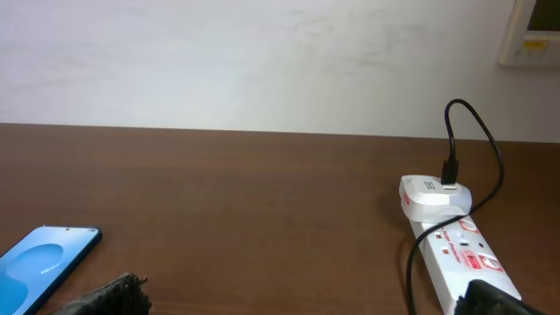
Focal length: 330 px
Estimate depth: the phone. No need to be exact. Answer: 30 centimeters
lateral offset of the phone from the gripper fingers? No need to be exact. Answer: 26 centimeters to the left
